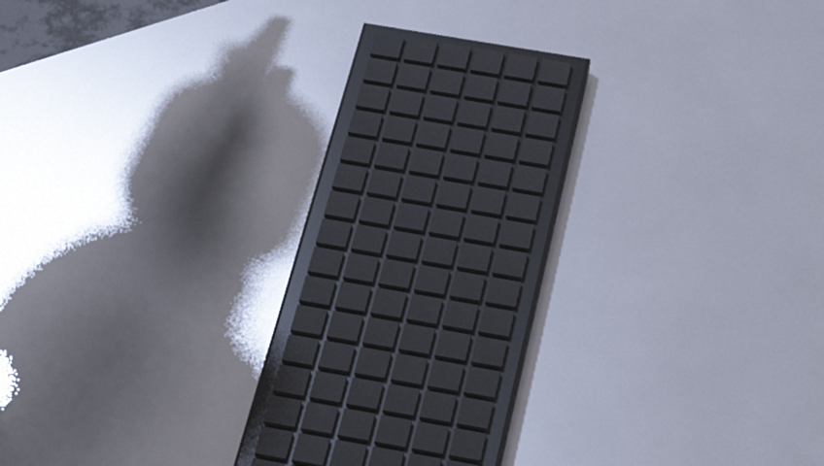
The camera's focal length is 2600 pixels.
A string stretched from pixel (312, 295) to pixel (144, 323) would measure 0.09 m.
Measured in 3D, the distance from pixel (534, 235) to pixel (592, 234) is 0.04 m.
The z-distance from the camera to pixel (357, 346) is 1.34 m.
The estimated depth of pixel (144, 323) from the camera is 1.36 m.
The distance from the camera to pixel (312, 295) comes out to 1.35 m.
